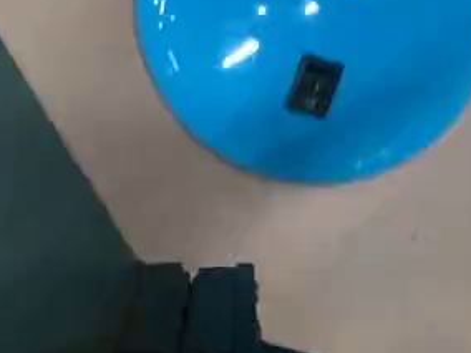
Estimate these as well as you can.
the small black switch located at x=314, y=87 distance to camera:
21.5 centimeters.
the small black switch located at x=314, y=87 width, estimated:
1.4 centimeters.
